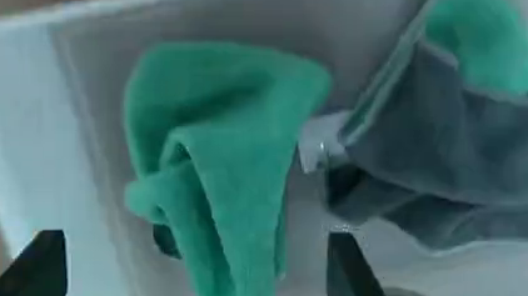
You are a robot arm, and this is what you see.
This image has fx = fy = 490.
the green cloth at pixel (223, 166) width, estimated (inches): 3.4
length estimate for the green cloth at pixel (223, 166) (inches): 4.8
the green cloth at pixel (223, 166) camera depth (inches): 9.8
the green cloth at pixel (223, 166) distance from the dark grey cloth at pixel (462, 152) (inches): 5.1
